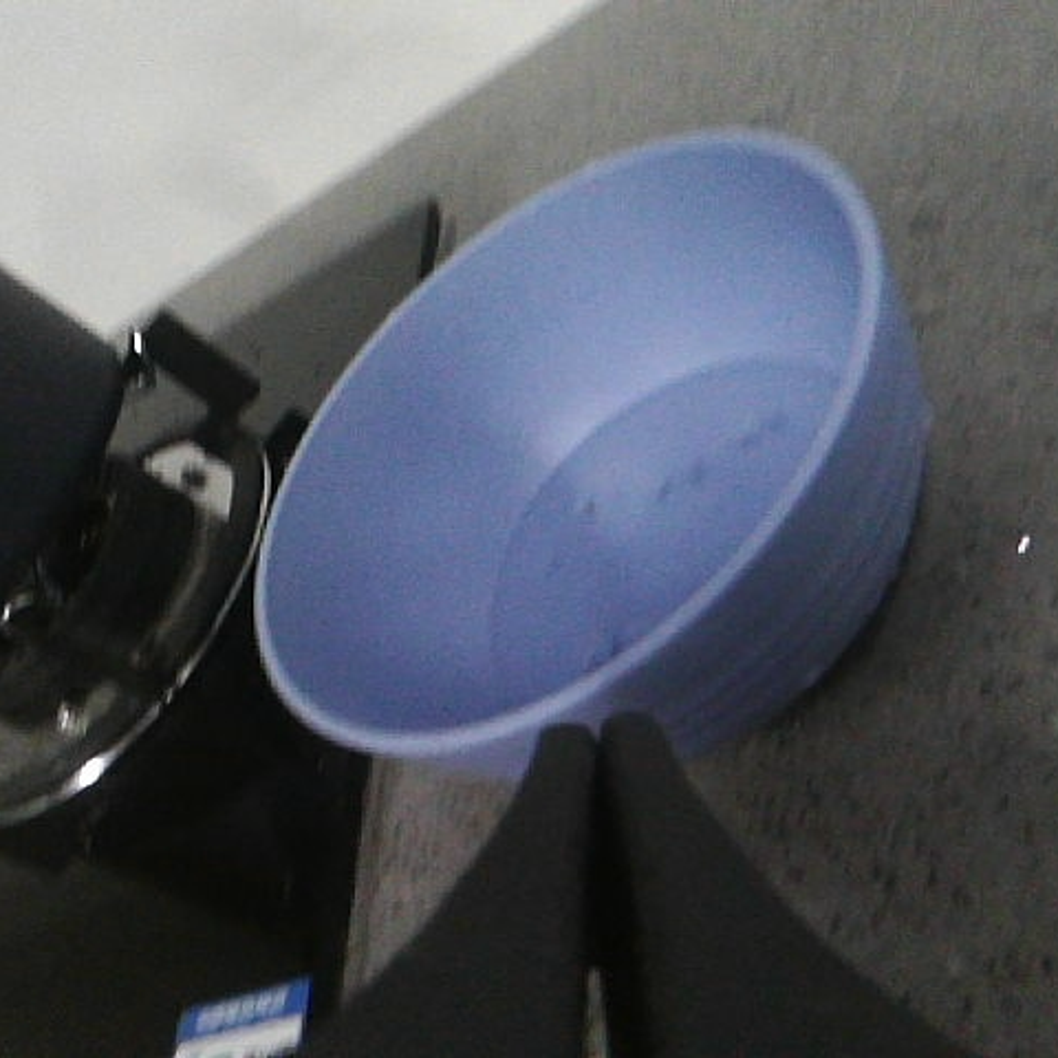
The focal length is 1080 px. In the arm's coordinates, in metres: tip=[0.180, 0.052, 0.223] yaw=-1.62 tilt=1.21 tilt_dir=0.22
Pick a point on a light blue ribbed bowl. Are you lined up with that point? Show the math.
Light blue ribbed bowl: at (596, 463)
Going straight down, the gripper lands at: (954, 1026)
Error right in the picture ≈ -0.048 m
Error up in the picture ≈ 0.139 m
Picture right, in the arm's axes = (cos(yaw), sin(yaw)) = (cos(-1.62), sin(-1.62)) = (-0.049, -0.999)
Picture up, in the arm's axes = (-sin(yaw), cos(yaw)) = (0.999, -0.049)
Move = error right * picture right + error up * picture up = -0.048 * (-0.049, -0.999) + 0.139 * (0.999, -0.049) = (0.141, 0.041) m
New position = tip + move = (0.180, 0.052) + (0.141, 0.041) = (0.321, 0.093) m
Distance to move = sqrt(0.141^2 + 0.041^2) = 0.147 m
Lined up (within 0.02 m)? 0.147 >= 0.02, so no
